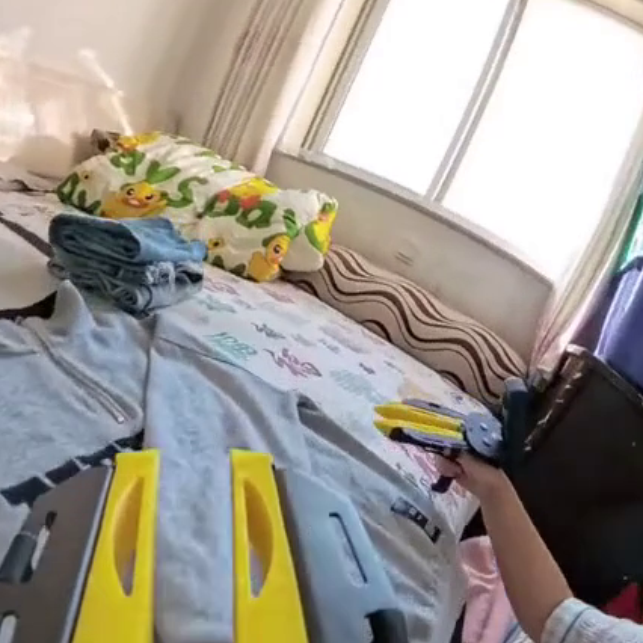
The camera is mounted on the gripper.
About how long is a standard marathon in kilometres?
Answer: About 42 kilometres
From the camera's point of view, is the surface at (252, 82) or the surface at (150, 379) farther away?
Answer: the surface at (252, 82)
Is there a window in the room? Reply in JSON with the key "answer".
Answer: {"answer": "yes"}
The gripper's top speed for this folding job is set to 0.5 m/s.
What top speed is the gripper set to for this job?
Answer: 0.5 m/s
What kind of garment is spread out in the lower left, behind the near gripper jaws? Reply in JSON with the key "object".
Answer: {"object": "grey long-sleeved top"}
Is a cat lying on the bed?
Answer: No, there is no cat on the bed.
